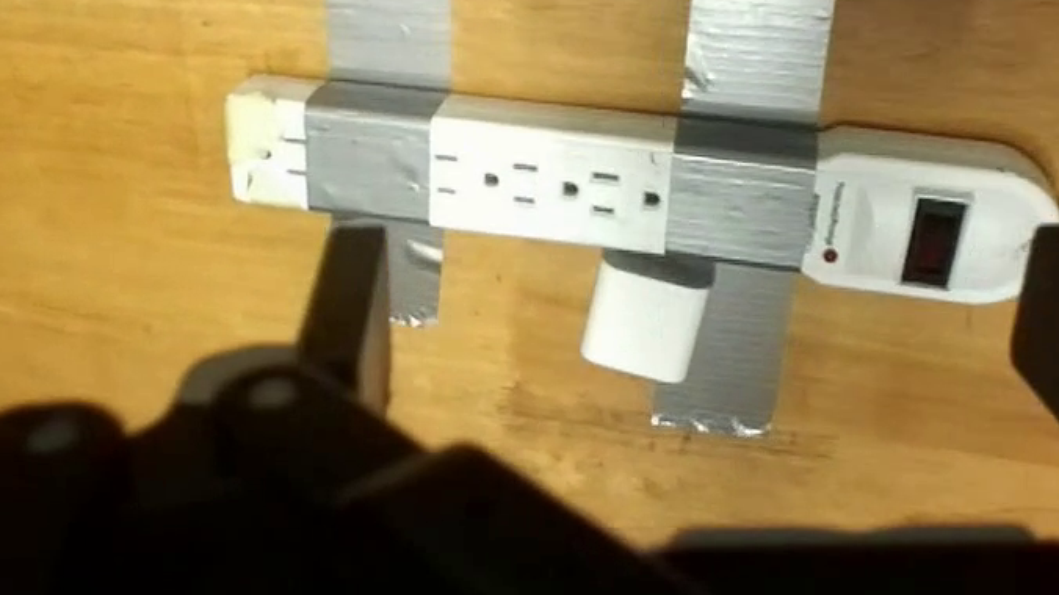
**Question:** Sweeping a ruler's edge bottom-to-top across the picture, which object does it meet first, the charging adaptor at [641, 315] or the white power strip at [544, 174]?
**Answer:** The charging adaptor.

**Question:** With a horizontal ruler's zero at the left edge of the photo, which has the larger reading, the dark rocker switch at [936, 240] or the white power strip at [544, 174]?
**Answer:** The dark rocker switch.

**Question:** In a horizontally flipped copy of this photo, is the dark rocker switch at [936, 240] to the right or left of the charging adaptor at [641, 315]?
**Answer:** Left.

